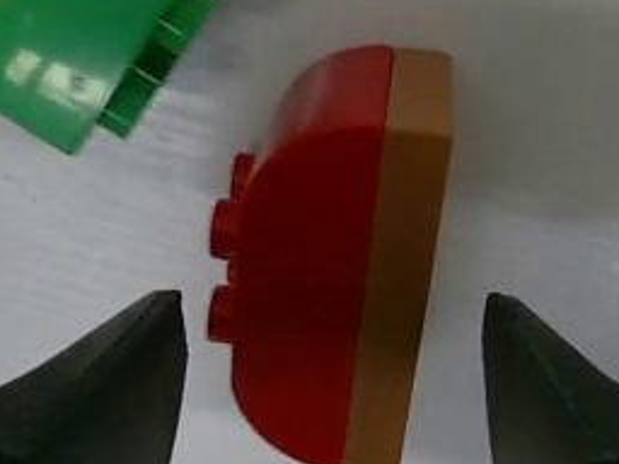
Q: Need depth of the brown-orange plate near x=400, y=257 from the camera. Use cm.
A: 13cm
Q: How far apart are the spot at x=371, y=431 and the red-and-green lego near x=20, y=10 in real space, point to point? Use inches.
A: 3in
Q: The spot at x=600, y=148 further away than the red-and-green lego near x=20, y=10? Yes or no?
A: yes
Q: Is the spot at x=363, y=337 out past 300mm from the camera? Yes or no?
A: no
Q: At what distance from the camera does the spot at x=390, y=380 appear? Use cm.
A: 15cm
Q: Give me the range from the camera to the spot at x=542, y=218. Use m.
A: 0.17m
